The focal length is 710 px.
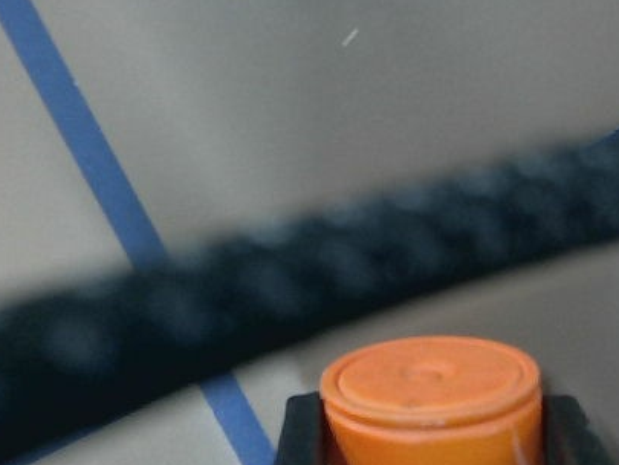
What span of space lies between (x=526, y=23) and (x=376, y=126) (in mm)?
45

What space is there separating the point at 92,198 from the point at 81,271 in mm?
20

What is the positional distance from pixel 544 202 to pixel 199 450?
115 mm

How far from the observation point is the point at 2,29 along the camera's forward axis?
19.4 cm

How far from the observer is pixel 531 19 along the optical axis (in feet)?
0.552

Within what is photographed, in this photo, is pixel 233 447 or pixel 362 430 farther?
pixel 233 447

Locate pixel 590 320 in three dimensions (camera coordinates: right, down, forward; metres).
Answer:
(0.071, 0.022, 0.175)

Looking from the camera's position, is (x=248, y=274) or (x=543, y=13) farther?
(x=248, y=274)

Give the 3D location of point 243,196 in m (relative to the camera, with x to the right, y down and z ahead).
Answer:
(-0.017, -0.010, 0.189)

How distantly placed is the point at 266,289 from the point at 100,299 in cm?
4.4

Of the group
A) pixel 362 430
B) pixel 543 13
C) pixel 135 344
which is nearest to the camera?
pixel 362 430

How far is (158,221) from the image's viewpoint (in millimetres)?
194

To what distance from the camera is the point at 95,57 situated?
0.190 m

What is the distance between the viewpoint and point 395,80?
17.7 centimetres

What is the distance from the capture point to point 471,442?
0.124 m

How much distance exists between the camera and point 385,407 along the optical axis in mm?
131

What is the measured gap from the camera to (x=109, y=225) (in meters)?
0.197

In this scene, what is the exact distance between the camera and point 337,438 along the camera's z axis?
13.4 centimetres

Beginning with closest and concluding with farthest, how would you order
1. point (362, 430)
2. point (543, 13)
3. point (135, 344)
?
point (362, 430) → point (543, 13) → point (135, 344)

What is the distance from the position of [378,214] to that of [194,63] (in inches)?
2.44

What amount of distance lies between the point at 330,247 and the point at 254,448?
60mm

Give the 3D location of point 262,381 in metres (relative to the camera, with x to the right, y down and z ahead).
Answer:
(-0.012, 0.040, 0.196)

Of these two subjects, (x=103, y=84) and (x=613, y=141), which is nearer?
(x=613, y=141)
